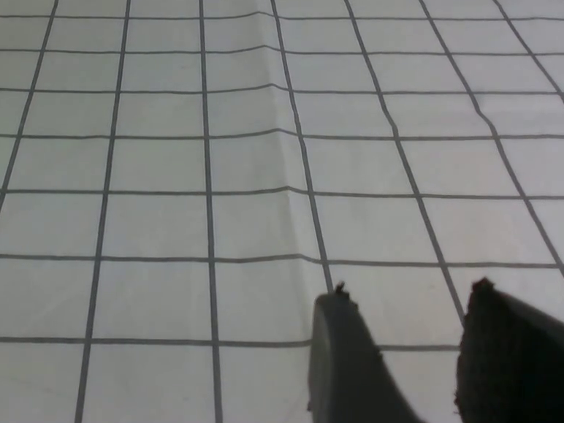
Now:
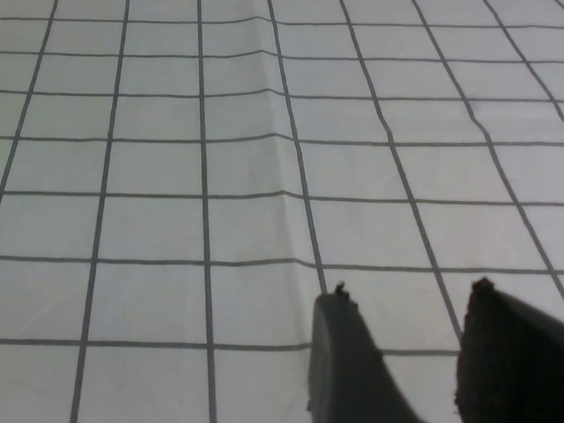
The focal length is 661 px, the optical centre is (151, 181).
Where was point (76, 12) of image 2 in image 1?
[77, 9]
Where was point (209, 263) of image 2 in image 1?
[213, 260]
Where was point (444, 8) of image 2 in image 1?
[448, 1]
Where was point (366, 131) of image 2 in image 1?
[371, 125]
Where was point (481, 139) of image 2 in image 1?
[487, 132]
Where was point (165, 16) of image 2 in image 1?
[167, 12]
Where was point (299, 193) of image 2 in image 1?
[304, 188]
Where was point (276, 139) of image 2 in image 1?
[280, 135]
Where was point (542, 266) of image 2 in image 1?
[550, 260]
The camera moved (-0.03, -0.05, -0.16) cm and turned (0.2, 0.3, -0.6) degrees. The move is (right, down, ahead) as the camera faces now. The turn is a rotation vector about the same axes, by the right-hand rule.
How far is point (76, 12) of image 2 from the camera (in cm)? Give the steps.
Same point in image 1: (77, 9)
Lens distortion: small
Without the rotation = (77, 9) rotated by (-0.2, -0.3, 0.6) degrees = (75, 11)
Parallax in x = 75 - 76 = -1 px, too small to triangulate
Depth: about 43.5 cm
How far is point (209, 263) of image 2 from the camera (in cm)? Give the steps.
Same point in image 1: (213, 260)
Lens distortion: small
Without the rotation = (213, 260) rotated by (-0.2, -0.3, 0.6) degrees = (209, 263)
Parallax in x = 209 - 209 = 0 px, too small to triangulate
Depth: about 28.0 cm
